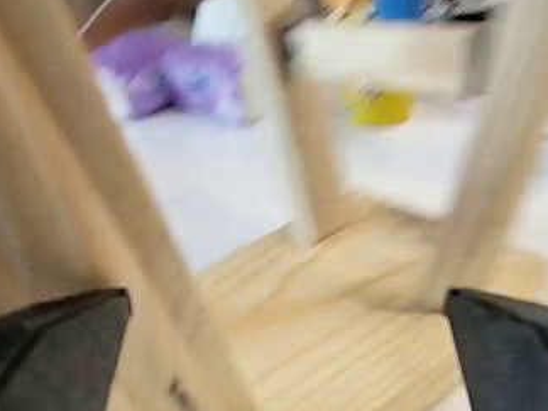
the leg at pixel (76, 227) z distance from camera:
10.1 cm.
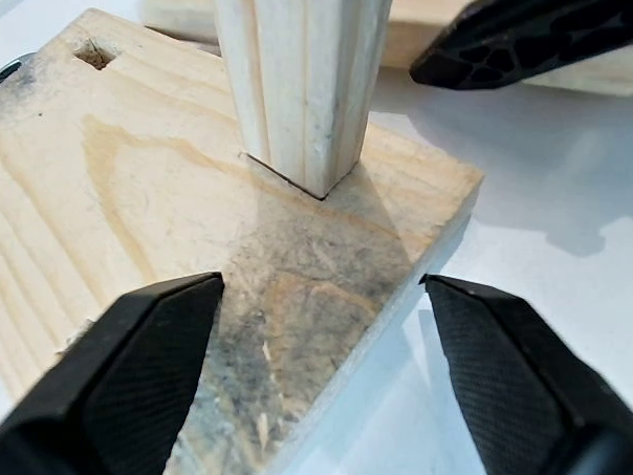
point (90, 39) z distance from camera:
18.2 cm.
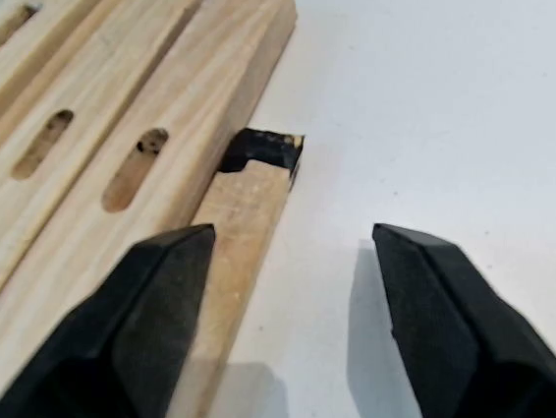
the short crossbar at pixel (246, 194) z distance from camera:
10.8 cm.
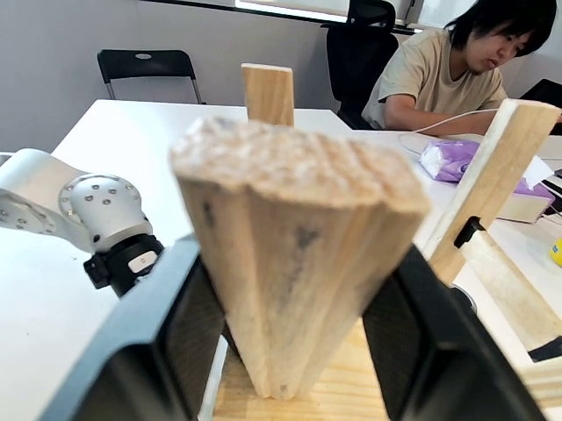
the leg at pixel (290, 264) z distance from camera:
6.2 cm.
